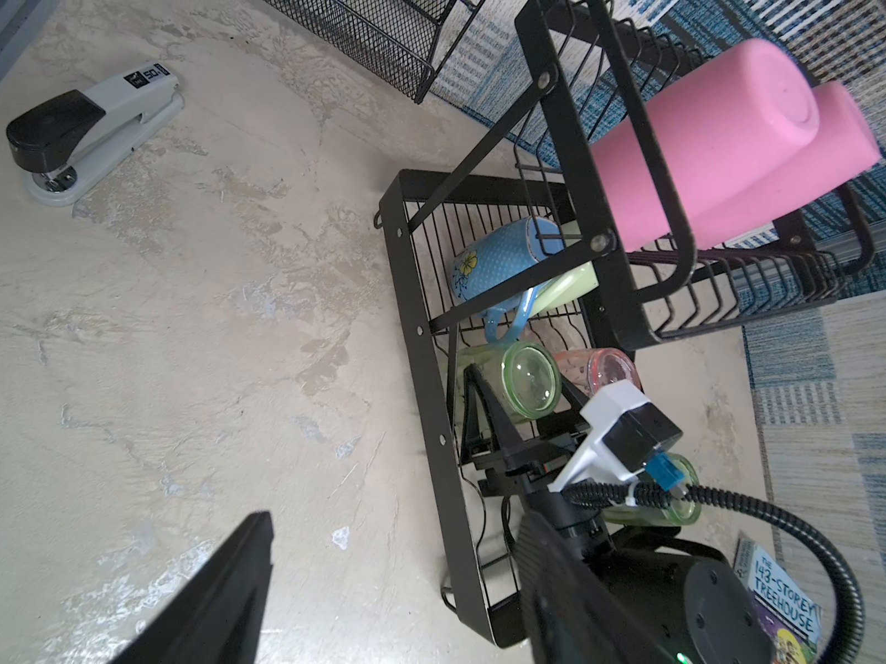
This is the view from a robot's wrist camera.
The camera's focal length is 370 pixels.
Q: If you faced the camera, which of your ears, right or left, would be farther from the dish rack @ <612, 63>?
A: right
Q: If someone blew on the dish rack @ <612, 63> from the side facing the middle of the photo, which way would it drift in the image, left or right?
A: right
Q: To move the stapler @ <80, 132> closer to the middle of the picture, which way would it have to go, left or right?
A: right
